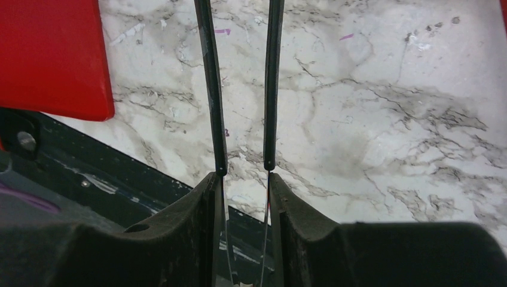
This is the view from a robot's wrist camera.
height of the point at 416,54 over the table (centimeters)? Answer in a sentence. It's 0.0 cm up.
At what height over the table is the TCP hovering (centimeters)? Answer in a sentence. The drop is 13.8 cm.
